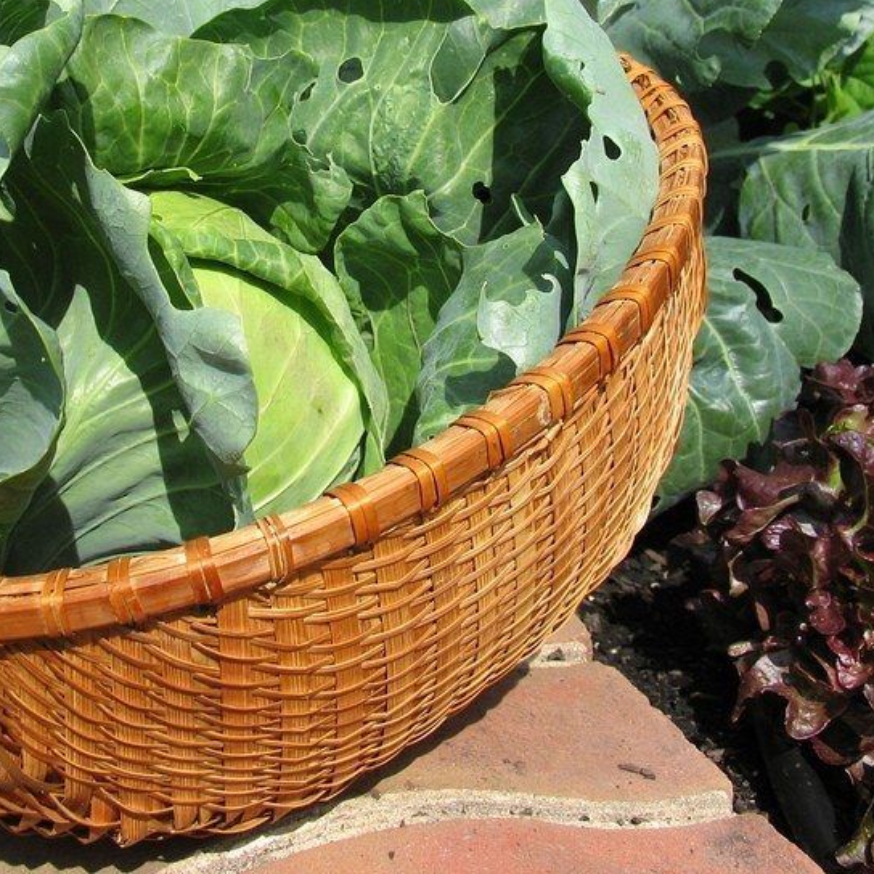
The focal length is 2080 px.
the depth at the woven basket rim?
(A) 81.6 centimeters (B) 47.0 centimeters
(A) 81.6 centimeters
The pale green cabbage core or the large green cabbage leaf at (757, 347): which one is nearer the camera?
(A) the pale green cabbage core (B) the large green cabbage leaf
(A) the pale green cabbage core
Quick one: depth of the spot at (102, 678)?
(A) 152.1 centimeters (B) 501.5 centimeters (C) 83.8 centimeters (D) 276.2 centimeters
(C) 83.8 centimeters
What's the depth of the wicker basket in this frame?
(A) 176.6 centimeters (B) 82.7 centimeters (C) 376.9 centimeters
(B) 82.7 centimeters
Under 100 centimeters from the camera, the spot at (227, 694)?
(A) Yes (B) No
(A) Yes
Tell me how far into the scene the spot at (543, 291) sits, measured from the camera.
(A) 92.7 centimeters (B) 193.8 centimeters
(A) 92.7 centimeters
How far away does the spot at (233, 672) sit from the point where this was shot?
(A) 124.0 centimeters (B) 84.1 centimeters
(B) 84.1 centimeters
